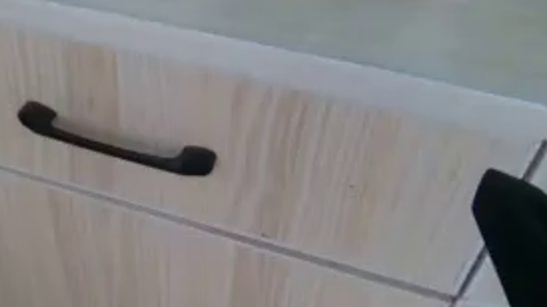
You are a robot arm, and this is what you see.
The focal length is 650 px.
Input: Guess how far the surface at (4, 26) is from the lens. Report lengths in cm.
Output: The depth is 35.9 centimeters.
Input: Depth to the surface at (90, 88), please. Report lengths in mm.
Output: That's 374 millimeters.
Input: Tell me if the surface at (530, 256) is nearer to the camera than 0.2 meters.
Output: yes
